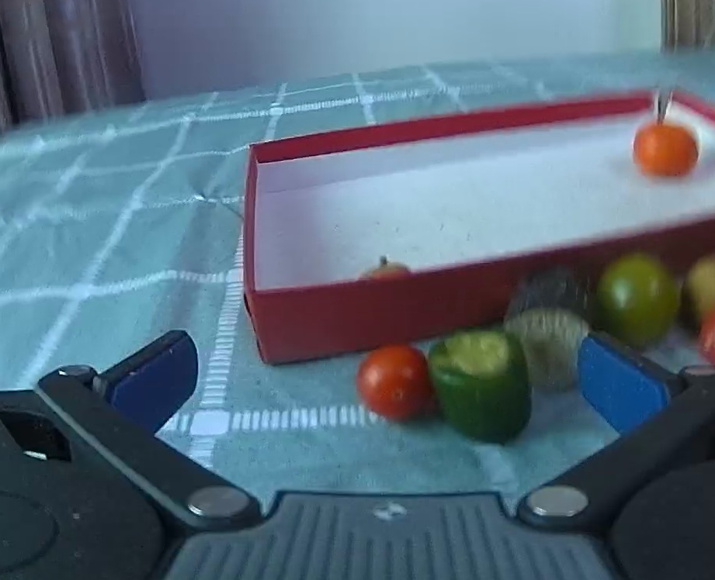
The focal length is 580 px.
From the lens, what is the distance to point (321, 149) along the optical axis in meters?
0.372

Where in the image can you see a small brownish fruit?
(383, 268)

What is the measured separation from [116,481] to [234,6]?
1.325 meters

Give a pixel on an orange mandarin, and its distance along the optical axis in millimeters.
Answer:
(665,150), 315 millimeters

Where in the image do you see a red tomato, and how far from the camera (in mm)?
[394,379], 186 mm

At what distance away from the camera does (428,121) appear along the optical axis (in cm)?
37.7

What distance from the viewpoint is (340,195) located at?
35.8 centimetres

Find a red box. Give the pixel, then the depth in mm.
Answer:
[405,305], 216 mm

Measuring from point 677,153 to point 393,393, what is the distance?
25.3 centimetres

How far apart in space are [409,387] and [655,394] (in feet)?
0.319

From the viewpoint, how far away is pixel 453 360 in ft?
0.581

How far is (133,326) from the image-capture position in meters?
0.256

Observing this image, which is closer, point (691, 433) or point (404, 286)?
point (691, 433)

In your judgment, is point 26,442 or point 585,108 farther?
point 585,108

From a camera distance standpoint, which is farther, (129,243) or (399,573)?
(129,243)

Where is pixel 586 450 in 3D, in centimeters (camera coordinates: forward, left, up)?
(16.8, -7.0, -5.2)

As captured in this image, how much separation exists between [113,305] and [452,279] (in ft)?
0.556

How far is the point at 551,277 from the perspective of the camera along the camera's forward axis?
0.202m

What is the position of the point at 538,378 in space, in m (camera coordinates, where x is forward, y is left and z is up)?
(0.192, -0.062, -0.032)

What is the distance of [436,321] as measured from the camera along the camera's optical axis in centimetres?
22.1

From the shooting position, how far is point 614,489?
6.5 cm

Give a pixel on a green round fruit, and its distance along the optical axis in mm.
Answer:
(636,299), 196 mm
